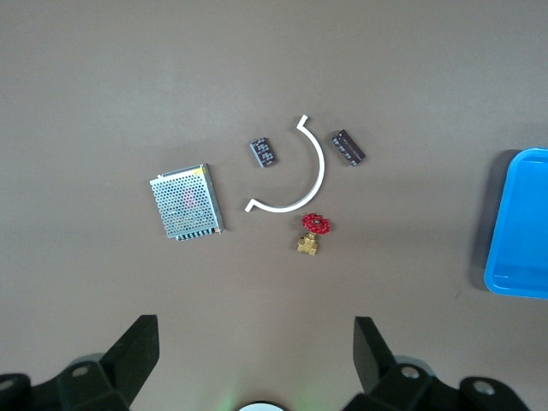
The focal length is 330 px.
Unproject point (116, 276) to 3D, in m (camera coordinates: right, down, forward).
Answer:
(-0.326, 0.136, 0.669)

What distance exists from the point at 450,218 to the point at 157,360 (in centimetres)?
58.9

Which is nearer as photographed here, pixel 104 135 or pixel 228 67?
pixel 228 67

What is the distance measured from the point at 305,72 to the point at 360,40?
0.340ft

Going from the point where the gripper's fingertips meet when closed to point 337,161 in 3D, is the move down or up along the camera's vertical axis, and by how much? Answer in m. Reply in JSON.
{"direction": "up", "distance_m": 0.148}

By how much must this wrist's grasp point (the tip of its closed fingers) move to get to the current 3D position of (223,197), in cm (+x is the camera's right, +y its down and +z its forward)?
(-8.9, -8.4, 45.8)

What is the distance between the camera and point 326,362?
0.681m

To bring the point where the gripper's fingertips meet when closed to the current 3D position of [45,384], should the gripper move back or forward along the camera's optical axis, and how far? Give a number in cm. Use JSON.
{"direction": "back", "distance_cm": 5.7}

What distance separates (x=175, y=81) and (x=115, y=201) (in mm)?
254

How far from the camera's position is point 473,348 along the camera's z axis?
655 millimetres

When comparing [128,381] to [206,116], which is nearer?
[128,381]

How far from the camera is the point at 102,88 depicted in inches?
23.41

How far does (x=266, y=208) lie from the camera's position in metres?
0.598

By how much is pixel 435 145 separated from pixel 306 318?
0.407 metres

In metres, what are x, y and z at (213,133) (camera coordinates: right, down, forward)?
(-0.114, -0.137, 0.599)

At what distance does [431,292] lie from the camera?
2.088 ft

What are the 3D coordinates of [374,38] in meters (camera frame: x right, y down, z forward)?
(0.164, -0.286, 0.551)

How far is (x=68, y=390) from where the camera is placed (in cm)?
9.6

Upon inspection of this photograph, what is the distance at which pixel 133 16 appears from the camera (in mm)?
567

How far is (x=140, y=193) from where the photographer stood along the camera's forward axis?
630mm

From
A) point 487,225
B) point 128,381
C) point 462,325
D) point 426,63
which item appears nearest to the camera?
point 128,381

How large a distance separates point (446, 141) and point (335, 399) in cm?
56.3

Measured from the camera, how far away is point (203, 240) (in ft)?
2.107

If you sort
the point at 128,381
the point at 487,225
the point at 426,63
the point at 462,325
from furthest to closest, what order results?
the point at 462,325, the point at 487,225, the point at 426,63, the point at 128,381

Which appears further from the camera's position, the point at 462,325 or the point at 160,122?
the point at 462,325

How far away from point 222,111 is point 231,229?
0.216 m

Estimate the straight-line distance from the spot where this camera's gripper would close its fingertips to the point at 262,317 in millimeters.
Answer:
528
